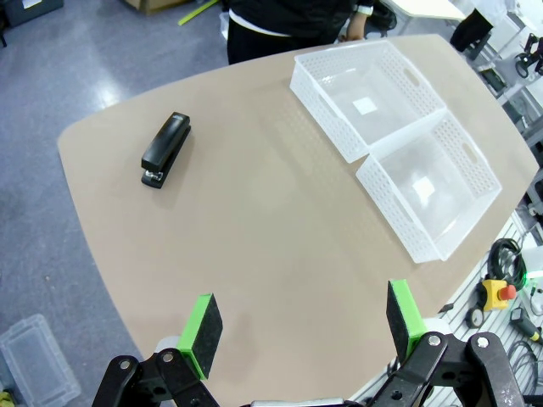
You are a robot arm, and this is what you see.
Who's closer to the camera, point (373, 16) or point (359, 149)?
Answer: point (359, 149)
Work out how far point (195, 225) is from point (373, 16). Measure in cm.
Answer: about 193.8 cm
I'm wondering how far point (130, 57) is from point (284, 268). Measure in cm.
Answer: about 183.9 cm
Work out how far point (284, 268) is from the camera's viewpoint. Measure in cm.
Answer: about 43.8 cm
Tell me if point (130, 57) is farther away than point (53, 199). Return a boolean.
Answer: true
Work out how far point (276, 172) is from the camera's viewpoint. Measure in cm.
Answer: about 49.3 cm
